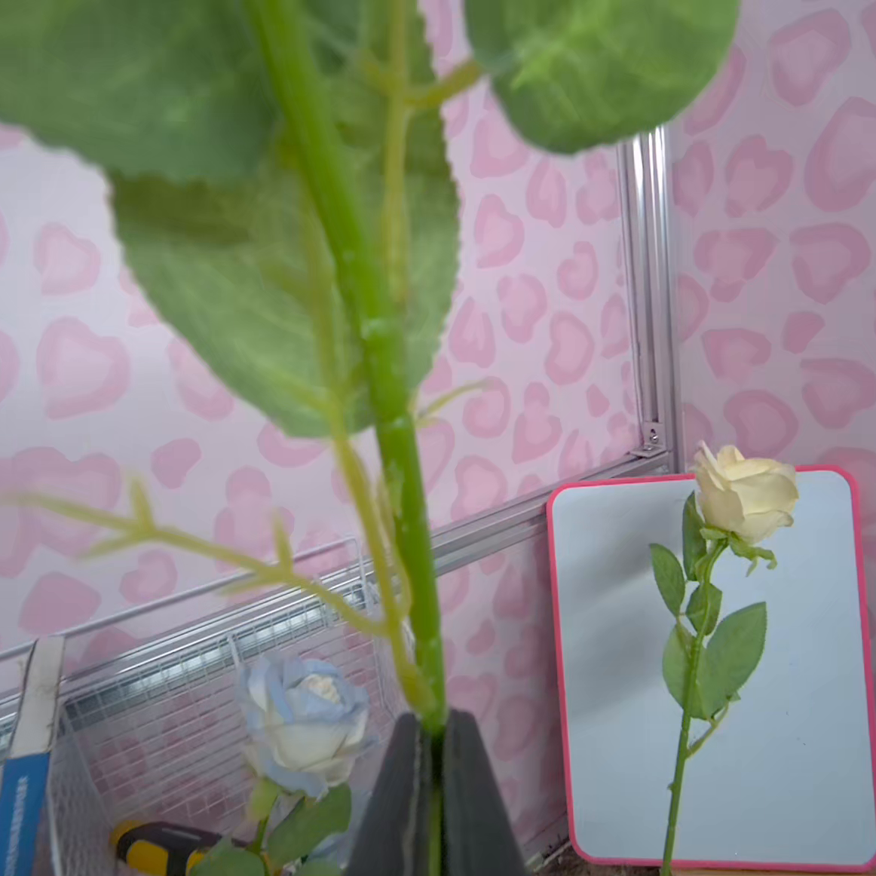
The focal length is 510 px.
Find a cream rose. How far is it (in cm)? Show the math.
Pixel: (745, 488)
Opposite edges: (729, 532), (754, 459)
Size in the image = sqrt((754 - 729)**2 + (532 - 459)**2) = 77 px
Real size ~ 4.7 cm
Depth = focal length * real size / size in the image = 510 * 4.7 / 77 = 31.1 cm
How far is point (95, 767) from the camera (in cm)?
36.0
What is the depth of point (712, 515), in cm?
34.4
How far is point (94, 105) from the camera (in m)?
0.047
